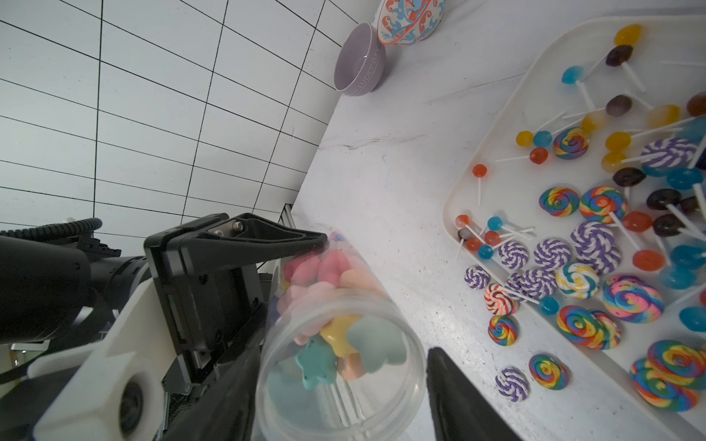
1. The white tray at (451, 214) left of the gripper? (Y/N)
N
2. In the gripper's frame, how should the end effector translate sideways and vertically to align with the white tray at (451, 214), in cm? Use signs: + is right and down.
[13.2, 4.3]
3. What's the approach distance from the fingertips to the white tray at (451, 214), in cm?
21.7
